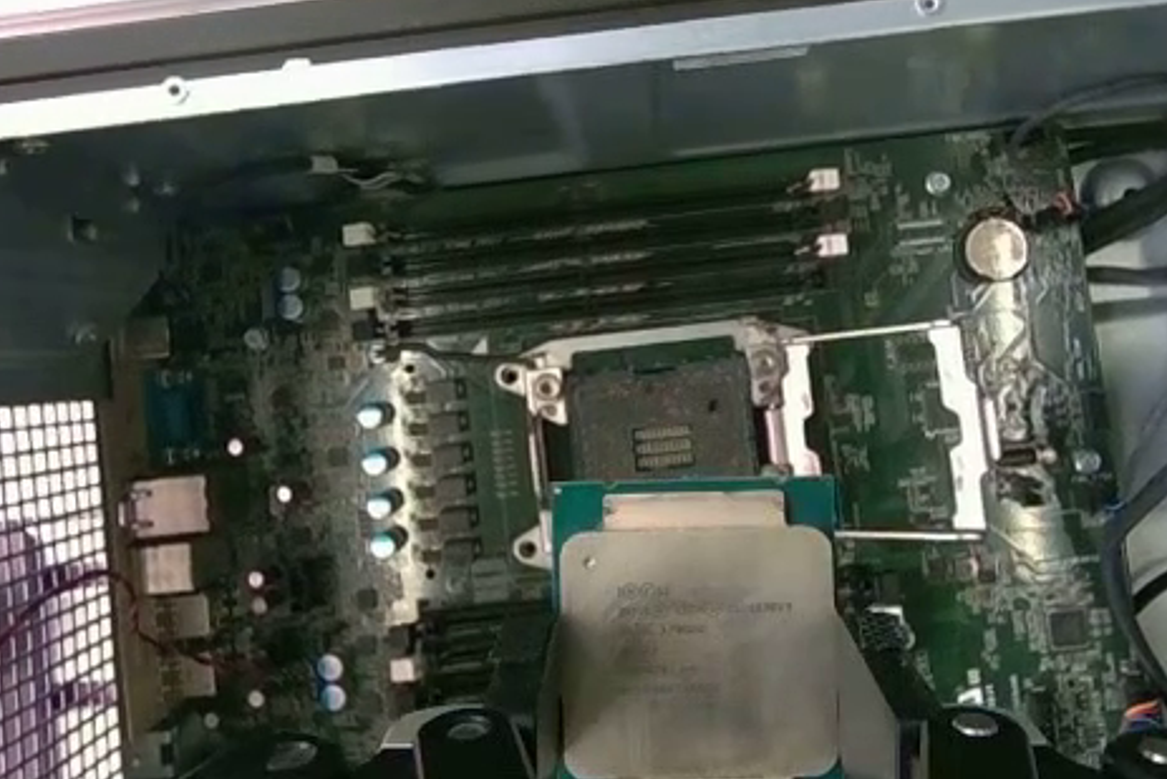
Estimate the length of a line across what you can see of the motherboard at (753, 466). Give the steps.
True size: about 30.3 cm
Edge pixels: (126, 516), (1104, 439)
Apparent size = sqrt((1104 - 126)^2 + (516 - 439)^2) = 981 px
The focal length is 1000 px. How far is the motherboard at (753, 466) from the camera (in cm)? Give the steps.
Depth = focal length * true size / apparent size = 1000 * 30.3 / 981 = 30.9 cm
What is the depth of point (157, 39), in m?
0.183
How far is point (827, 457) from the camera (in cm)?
32.1
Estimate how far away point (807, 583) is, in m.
0.157
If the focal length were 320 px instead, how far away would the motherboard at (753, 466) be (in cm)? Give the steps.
Depth = focal length * true size / apparent size = 320 * 30.3 / 981 = 9.9 cm
